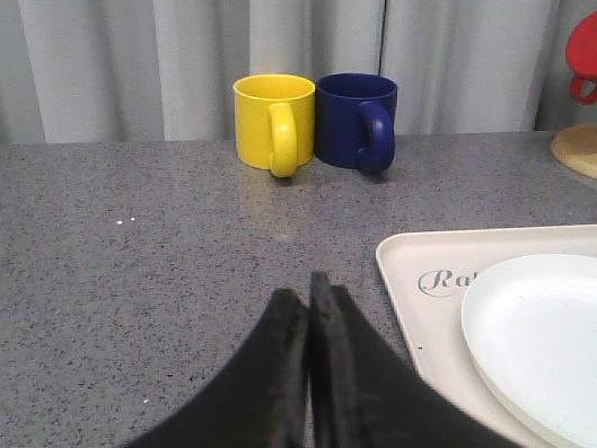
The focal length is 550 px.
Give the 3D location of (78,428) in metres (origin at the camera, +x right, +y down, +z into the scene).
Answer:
(-0.122, 0.113, 0.318)

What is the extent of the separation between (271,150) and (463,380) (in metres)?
0.31

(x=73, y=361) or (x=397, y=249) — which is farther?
(x=397, y=249)

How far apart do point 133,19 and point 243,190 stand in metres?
0.24

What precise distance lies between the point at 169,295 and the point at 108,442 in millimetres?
124

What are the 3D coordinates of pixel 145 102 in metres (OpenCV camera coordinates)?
(-0.184, -0.146, 0.663)

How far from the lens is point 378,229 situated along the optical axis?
495mm

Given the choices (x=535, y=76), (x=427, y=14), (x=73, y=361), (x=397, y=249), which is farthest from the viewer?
(x=535, y=76)

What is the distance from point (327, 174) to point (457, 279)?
0.672 ft

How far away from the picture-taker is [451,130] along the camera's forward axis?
27.26 inches

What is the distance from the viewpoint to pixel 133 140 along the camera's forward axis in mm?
685

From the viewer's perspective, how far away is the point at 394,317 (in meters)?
0.40

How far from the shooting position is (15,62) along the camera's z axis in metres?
0.63

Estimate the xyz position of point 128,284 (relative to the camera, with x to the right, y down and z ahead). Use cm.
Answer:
(-12.9, 4.6, 42.6)

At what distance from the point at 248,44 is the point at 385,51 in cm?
15.6

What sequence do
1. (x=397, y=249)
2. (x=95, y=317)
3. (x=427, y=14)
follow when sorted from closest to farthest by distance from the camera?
(x=95, y=317) → (x=397, y=249) → (x=427, y=14)

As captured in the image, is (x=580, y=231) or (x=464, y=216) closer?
(x=580, y=231)

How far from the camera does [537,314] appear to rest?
396mm

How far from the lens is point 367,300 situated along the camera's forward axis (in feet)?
1.35

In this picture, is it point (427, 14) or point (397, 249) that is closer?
point (397, 249)

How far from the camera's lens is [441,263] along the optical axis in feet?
1.48

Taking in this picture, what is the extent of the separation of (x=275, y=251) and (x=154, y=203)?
0.472 ft

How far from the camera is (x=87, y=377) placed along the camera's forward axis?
0.35 m
